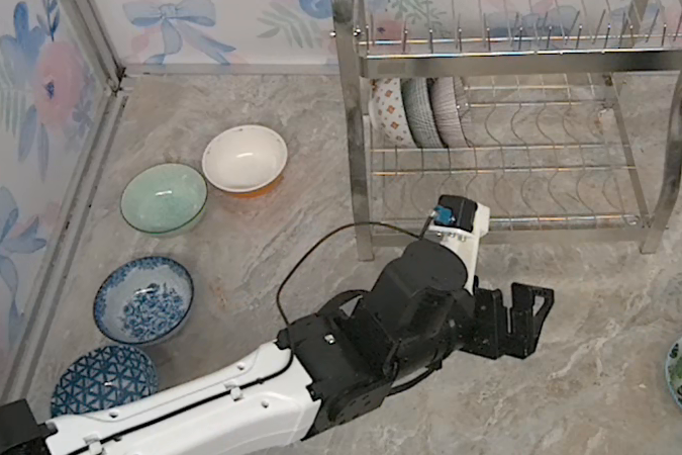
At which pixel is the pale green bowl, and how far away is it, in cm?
(160, 198), 103.9 cm
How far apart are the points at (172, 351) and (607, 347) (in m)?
0.54
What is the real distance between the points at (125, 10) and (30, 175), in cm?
29.5
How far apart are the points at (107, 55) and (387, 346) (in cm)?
85.2
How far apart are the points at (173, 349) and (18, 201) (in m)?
0.29
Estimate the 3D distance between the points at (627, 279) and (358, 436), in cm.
39.8
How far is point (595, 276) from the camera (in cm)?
100.0
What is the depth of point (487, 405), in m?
0.89
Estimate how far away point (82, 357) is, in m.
0.86
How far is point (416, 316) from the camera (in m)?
0.60
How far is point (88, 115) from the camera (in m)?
1.22
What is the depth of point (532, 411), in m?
0.89
